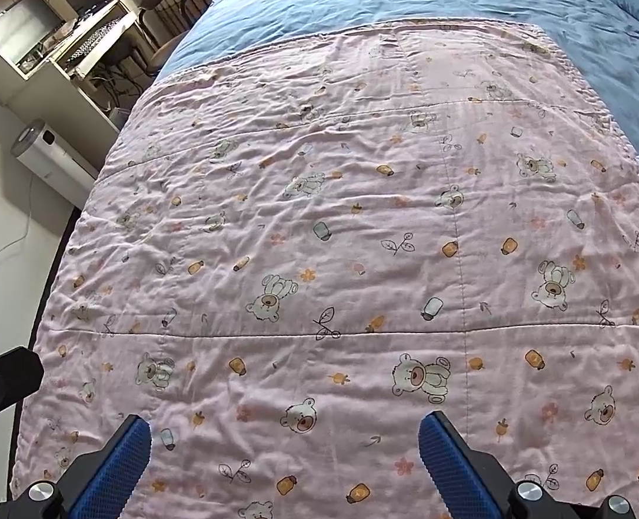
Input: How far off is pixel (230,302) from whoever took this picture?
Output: That's 41.9 centimeters.
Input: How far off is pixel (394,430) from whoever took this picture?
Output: That's 30.8 centimeters.
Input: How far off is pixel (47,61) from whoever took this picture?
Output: That's 97.6 centimeters.
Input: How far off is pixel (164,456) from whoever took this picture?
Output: That's 34.1 centimeters.
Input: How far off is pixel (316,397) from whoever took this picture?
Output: That's 34.3 centimeters.
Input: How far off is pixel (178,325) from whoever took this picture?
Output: That's 42.4 centimeters.
